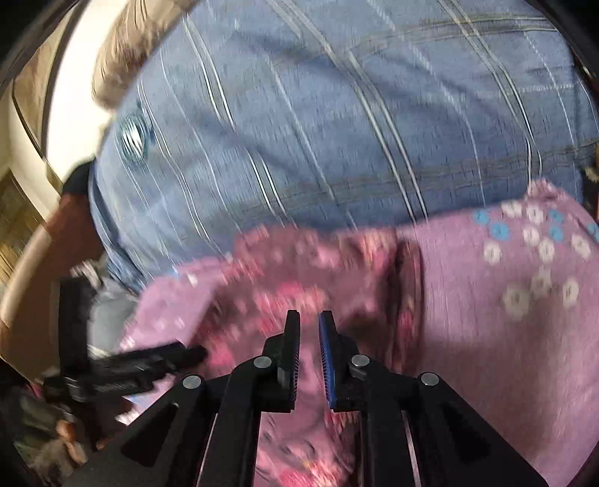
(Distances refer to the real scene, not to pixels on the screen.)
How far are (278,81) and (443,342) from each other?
0.903 feet

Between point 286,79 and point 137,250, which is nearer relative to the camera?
point 286,79

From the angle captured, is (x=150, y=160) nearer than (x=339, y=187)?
No

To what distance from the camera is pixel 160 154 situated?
0.980ft

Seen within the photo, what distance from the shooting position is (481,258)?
0.482 ft

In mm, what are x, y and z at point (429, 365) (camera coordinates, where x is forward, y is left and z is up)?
(124, -84, -74)

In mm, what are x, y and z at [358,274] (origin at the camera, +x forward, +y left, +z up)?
(181, -45, -16)

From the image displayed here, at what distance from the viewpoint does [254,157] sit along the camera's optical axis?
0.249 meters

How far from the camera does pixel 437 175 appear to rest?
0.603ft

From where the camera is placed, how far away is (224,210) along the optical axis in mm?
308

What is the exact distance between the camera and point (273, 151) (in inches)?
9.30

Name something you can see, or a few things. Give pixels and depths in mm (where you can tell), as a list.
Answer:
- blurred garment (300, 270): 212 mm
- bedspread (505, 318)

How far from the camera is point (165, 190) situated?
0.335m

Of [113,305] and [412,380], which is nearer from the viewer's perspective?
[412,380]

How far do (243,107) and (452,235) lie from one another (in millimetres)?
256

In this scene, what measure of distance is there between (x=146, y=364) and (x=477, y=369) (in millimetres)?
268

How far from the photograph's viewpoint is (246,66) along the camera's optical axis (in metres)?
0.187

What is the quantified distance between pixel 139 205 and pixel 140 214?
22 mm
